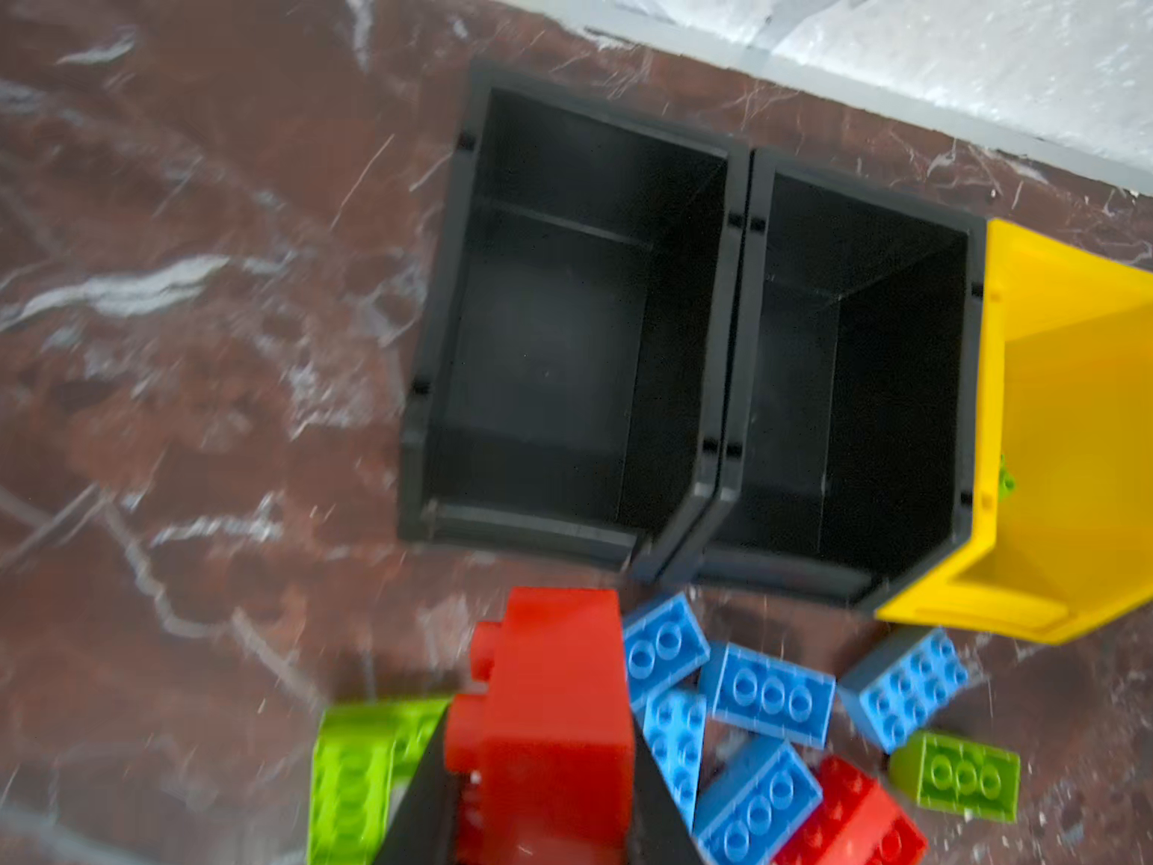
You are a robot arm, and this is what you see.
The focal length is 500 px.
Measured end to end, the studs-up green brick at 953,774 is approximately 3 in.
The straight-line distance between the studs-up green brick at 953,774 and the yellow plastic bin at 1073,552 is 5 in.
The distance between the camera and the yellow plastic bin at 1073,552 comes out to 11 in.
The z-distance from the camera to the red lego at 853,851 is 10 in.
